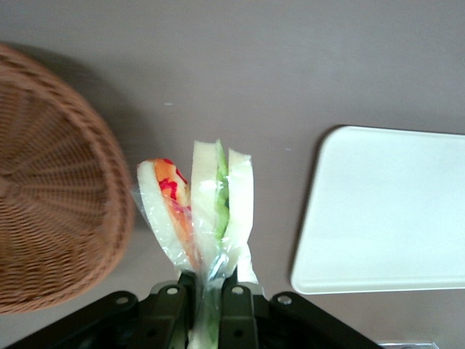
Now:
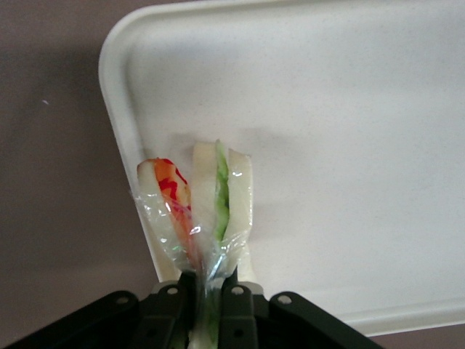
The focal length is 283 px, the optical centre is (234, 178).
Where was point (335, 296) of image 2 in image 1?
[372, 266]
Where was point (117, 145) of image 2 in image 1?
[307, 172]
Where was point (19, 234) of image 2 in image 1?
hidden
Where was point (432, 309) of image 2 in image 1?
[416, 281]
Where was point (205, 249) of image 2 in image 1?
moved
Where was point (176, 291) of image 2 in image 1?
on the gripper
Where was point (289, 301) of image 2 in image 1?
on the gripper
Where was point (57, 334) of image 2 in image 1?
on the gripper
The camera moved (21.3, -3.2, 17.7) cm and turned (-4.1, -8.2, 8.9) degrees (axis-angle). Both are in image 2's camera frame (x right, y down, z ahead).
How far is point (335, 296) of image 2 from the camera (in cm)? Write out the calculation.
Match in image 1: (372, 266)
Lens distortion: small
With the camera's turn undone = (372, 266) rotated by (4.1, 8.2, -8.9) degrees = (435, 224)
Parallax in x = 435 - 335 = 100 px
Pixels from centre = 435 - 234 = 201 px
Depth = (focal length * move right - pixels from centre * move ahead) / parallax = (283 * 21.3 - 201 * 17.7) / 100 = (6027.9 - 3557.7) / 100 = 2470.2 / 100 = 24.7 cm
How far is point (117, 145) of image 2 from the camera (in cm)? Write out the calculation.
Match in image 1: (307, 172)
Lens distortion: small
With the camera's turn undone = (307, 172) rotated by (4.1, 8.2, -8.9) degrees = (349, 136)
Parallax in x = 349 - 117 = 232 px
Pixels from centre = 349 - 234 = 115 px
Depth = (focal length * move right - pixels from centre * move ahead) / parallax = (283 * 21.3 - 115 * 17.7) / 232 = (6027.9 - 2035.5) / 232 = 3992.4 / 232 = 17.2 cm
